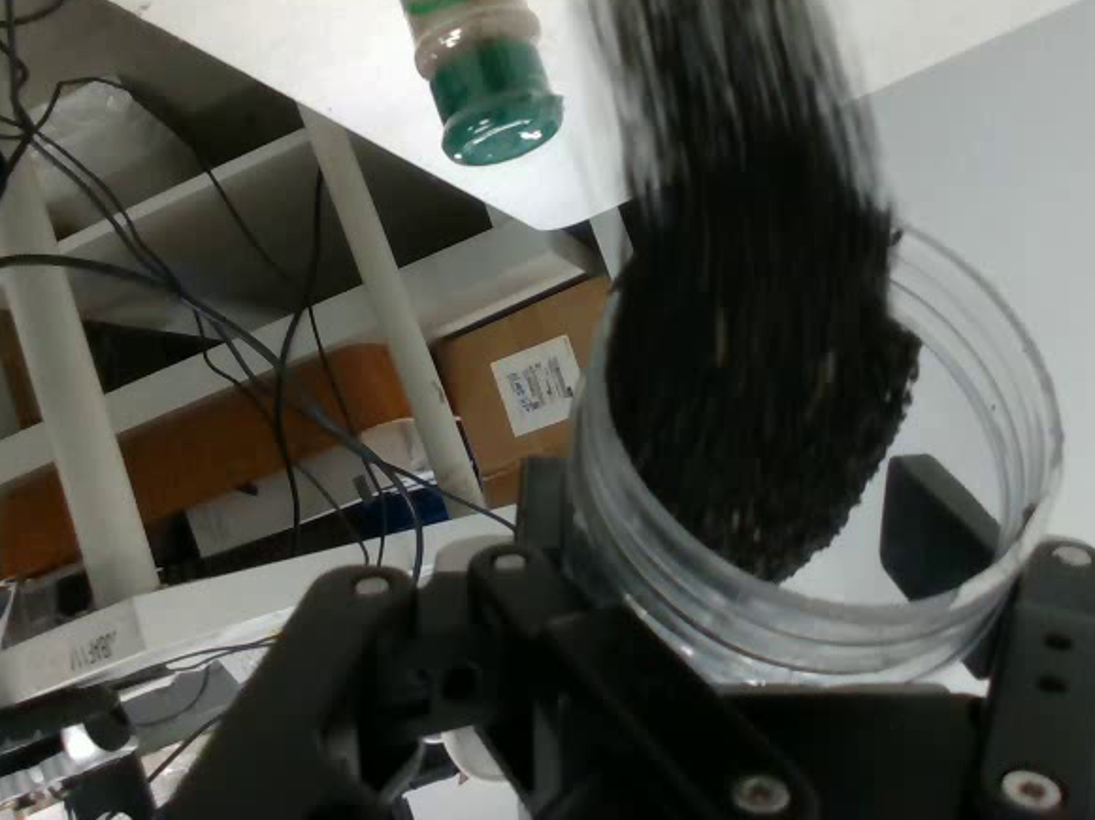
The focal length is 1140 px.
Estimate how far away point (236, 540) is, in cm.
124.4
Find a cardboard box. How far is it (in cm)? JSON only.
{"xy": [521, 377], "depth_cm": 133.0}
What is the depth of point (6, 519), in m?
1.273
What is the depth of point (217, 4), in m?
0.399
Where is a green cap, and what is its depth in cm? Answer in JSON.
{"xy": [494, 100], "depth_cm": 31.8}
